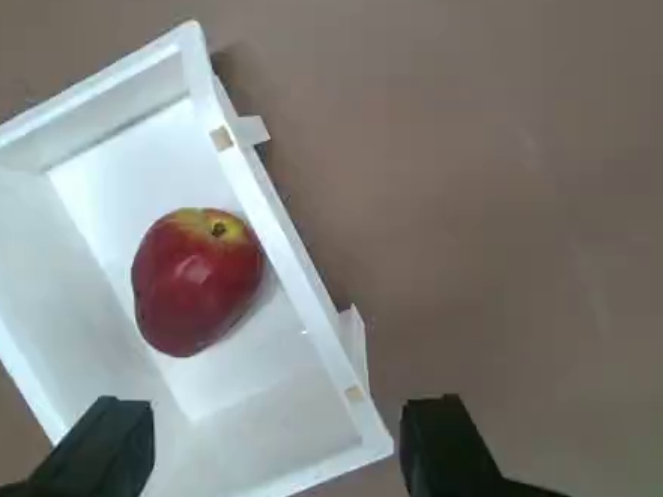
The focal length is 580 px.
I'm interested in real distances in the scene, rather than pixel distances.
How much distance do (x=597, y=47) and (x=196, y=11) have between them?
242mm

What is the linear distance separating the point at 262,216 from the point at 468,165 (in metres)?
0.158

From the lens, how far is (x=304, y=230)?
1.223ft

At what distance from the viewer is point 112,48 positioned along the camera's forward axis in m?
0.350

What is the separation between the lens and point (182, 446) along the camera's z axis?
38.1 cm

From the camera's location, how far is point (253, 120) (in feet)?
1.093

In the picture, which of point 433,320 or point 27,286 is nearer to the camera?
point 27,286

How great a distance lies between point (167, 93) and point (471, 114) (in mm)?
184

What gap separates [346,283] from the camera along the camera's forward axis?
380 mm

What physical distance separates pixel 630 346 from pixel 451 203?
0.502ft

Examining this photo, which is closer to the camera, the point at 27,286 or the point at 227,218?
the point at 27,286

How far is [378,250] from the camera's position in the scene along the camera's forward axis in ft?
1.230

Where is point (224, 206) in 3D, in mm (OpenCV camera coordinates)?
(-68, -27, 369)

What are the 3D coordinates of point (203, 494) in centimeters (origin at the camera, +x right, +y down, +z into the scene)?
(-7.0, 13.4, 31.9)

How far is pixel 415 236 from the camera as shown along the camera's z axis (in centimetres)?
37.2

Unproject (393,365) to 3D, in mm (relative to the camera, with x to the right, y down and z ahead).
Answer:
(41, 78, 392)

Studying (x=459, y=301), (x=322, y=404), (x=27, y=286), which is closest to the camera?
(x=27, y=286)

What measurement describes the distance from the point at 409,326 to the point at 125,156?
21.3 centimetres

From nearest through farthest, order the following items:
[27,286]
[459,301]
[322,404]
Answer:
[27,286]
[322,404]
[459,301]

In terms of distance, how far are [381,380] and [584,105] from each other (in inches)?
8.55

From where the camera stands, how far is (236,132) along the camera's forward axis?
279mm

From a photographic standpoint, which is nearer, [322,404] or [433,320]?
[322,404]

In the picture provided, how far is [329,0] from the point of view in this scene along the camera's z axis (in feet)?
1.120
